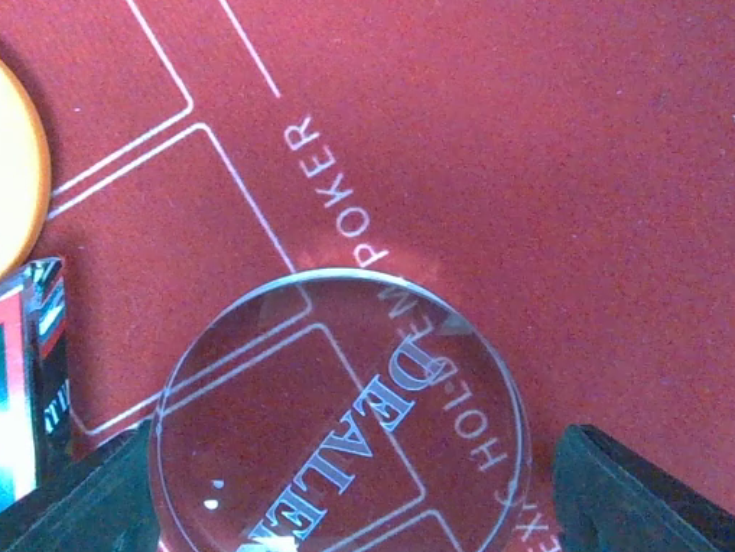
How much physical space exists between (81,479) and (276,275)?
0.040 metres

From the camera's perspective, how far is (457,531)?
9.9 cm

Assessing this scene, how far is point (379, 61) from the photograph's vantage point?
89 millimetres

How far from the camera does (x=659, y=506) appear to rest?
0.067 m

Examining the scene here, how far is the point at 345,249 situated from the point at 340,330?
0.044 feet

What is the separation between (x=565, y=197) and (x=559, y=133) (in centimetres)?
1.0

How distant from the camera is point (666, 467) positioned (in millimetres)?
102

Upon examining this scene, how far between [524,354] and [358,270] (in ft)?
0.104

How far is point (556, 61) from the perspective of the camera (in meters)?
0.091

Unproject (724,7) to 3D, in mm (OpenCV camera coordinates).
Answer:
(58, -43, 92)

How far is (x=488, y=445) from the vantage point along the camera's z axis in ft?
0.320

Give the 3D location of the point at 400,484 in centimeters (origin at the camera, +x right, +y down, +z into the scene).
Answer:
(0.6, 3.6, 9.8)

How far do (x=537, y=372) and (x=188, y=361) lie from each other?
5.9cm

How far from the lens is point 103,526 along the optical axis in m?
0.075

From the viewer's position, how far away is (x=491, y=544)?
0.329ft

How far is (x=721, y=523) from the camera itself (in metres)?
0.063

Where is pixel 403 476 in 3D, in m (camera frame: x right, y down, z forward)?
(0.006, 0.034, 0.097)

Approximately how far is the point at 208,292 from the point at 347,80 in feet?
0.135
